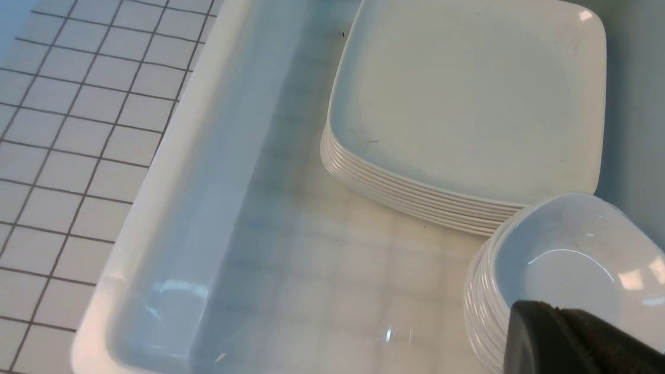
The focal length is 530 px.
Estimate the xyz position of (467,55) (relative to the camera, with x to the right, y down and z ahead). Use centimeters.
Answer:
(13.2, -12.9, 52.6)

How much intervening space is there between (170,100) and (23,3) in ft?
0.702

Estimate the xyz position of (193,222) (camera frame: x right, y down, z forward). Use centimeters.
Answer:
(-10.3, 2.7, 40.1)

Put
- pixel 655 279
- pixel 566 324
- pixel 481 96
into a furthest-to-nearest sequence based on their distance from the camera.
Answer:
pixel 481 96 → pixel 655 279 → pixel 566 324

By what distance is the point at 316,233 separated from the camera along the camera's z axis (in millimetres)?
502

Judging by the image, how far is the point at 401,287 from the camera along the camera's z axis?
1.580 feet

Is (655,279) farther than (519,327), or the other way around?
(655,279)

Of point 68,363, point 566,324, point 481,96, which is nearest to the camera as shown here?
point 566,324

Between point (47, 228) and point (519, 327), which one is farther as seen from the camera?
point (47, 228)

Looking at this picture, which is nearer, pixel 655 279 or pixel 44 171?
pixel 655 279

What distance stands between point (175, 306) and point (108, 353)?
9.4cm

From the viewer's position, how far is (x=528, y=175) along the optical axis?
0.463 m

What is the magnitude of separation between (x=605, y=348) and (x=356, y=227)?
0.415m

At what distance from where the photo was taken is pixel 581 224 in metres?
0.399

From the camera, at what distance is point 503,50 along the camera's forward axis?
0.529 metres

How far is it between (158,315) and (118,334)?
0.169 feet

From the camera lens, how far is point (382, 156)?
464 millimetres

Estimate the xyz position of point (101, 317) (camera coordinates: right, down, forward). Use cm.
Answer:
(-13.6, 7.7, 32.0)

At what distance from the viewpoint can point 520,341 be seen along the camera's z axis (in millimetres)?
100

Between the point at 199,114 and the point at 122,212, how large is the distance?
17.2 cm

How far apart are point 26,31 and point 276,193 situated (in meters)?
0.334

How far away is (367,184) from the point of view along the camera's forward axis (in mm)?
476

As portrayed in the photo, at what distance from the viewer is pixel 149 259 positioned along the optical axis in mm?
343
